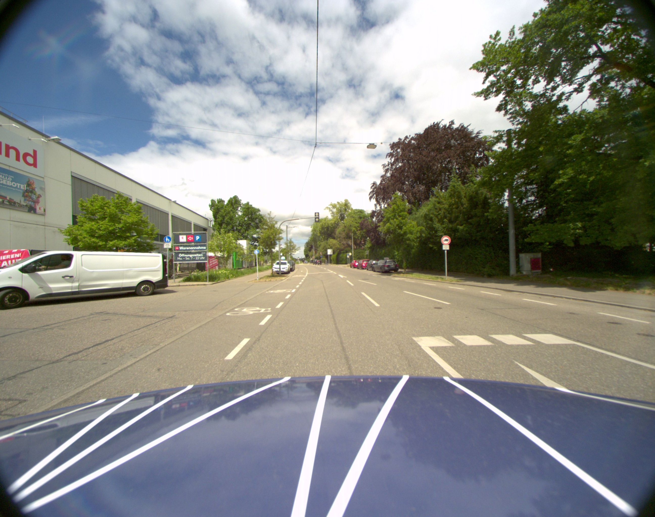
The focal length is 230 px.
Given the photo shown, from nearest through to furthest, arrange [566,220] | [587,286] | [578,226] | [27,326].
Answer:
[27,326] → [587,286] → [578,226] → [566,220]

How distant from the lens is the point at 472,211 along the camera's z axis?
54.1 ft

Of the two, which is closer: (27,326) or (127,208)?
(27,326)

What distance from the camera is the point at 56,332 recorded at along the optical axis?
18.2 ft

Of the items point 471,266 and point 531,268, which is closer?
point 531,268

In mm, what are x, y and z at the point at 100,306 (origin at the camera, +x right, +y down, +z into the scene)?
(-8405, 1684, 8480)

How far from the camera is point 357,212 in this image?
6621 centimetres

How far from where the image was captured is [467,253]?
1728 centimetres

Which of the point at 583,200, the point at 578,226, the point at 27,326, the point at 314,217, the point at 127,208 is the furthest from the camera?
the point at 314,217

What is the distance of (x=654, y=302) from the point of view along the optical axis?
730 centimetres

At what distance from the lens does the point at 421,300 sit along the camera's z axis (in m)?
8.75

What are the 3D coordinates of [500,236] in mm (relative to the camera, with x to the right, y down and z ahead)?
(11035, -1546, 14750)

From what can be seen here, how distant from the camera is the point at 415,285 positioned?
13574 millimetres

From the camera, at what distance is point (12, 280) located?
286 inches

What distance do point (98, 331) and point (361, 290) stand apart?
975 centimetres

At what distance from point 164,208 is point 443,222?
36.4m

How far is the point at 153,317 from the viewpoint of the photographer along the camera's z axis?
7.07 m

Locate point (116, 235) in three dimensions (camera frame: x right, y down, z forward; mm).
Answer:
(-15977, -1892, 17328)

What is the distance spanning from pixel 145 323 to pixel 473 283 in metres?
15.3

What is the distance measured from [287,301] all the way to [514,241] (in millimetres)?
13801

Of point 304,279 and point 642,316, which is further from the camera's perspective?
point 304,279

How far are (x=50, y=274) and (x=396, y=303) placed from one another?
12046mm

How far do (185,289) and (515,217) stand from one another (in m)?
22.0
